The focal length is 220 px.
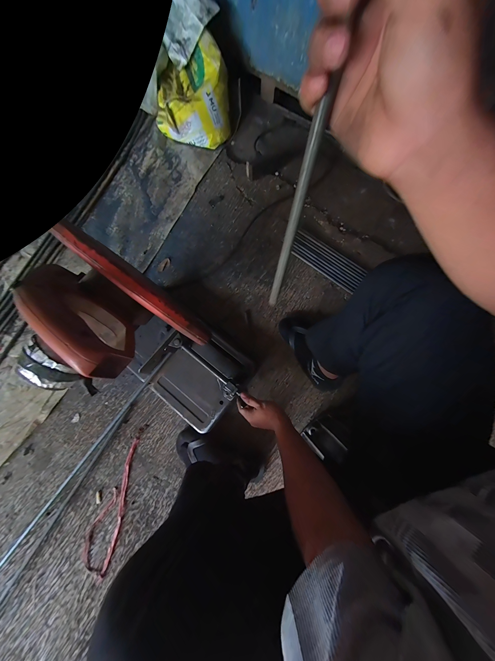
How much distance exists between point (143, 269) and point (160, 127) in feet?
2.061

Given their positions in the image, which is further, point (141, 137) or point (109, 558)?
point (141, 137)

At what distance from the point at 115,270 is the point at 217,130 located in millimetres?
1001

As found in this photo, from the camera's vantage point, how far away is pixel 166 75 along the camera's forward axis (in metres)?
0.891

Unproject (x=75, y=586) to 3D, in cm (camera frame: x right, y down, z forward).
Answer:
(-48.2, 71.5, 60.2)

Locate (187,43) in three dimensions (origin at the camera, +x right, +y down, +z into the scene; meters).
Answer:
(-0.224, -1.076, 0.809)

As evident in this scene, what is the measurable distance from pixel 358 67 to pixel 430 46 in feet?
0.184

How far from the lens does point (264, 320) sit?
0.743m

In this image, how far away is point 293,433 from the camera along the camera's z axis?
438 mm

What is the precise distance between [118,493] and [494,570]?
81.7 centimetres

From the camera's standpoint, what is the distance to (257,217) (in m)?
0.850

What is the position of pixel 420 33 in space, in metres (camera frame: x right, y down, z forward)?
(0.083, -0.142, 0.103)

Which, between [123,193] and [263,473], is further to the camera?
[123,193]

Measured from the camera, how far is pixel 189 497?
41.1 cm

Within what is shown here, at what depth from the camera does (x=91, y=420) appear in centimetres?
70.4

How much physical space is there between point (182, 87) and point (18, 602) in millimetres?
1808

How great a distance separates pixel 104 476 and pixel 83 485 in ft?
0.192

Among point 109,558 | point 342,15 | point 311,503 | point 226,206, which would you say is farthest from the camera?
point 226,206

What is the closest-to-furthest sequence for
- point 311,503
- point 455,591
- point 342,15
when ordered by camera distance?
point 342,15 < point 455,591 < point 311,503

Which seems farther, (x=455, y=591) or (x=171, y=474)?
(x=171, y=474)

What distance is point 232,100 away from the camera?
926 millimetres

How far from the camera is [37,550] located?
0.628 metres

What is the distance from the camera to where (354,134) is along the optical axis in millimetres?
158
